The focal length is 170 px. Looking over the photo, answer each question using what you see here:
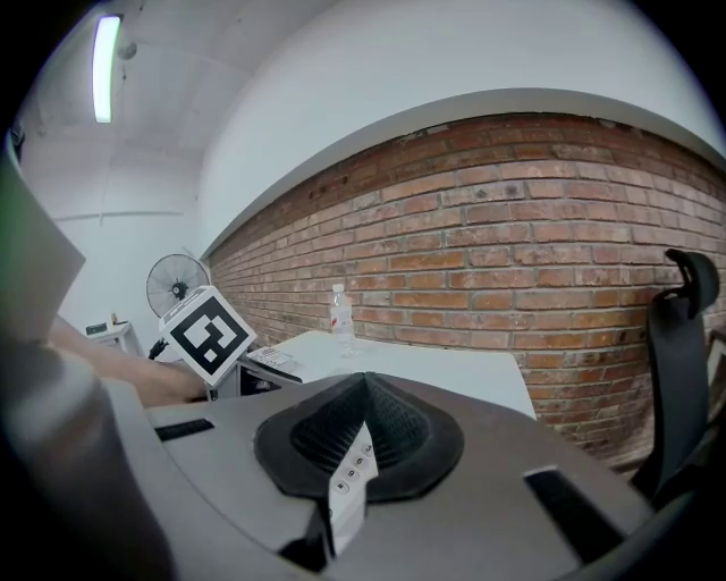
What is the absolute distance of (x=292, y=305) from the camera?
34.87 inches

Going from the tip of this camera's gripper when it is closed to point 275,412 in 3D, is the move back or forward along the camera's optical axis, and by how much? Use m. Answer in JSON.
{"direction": "back", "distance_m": 0.046}

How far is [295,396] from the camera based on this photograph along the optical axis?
2.99 inches

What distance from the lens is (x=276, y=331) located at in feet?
3.381

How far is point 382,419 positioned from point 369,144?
0.676 meters

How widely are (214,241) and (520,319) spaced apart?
6.861ft

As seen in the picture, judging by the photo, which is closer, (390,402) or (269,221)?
(390,402)

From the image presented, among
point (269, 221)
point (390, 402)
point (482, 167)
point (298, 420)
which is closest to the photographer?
point (298, 420)

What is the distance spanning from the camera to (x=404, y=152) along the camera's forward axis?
1.549 feet

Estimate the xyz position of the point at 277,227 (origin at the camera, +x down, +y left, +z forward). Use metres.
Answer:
(-0.351, 0.490, 0.875)

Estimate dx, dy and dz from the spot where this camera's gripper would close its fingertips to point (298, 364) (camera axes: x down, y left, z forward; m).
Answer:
(0.180, 0.196, 0.381)

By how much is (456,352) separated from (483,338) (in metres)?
0.091

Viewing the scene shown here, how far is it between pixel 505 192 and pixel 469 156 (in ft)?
0.490

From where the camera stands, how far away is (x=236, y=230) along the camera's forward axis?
1.228 metres

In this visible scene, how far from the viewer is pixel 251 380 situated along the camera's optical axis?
0.490 feet

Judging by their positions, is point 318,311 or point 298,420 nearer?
point 298,420

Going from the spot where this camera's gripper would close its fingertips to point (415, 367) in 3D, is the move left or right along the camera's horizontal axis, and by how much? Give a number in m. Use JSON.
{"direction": "right", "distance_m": 0.145}

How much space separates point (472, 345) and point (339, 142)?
753 millimetres

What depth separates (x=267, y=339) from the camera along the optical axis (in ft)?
3.724

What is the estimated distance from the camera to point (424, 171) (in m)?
0.454

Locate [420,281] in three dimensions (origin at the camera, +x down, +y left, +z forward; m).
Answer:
(-0.024, -0.173, 0.516)

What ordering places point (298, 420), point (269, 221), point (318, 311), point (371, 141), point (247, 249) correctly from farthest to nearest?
1. point (247, 249)
2. point (269, 221)
3. point (318, 311)
4. point (371, 141)
5. point (298, 420)

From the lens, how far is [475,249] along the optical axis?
1.376 ft

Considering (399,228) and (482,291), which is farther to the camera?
(399,228)

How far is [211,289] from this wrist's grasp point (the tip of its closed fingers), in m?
0.146

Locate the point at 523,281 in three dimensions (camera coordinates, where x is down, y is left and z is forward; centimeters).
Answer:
(-2.1, -42.5, 36.2)
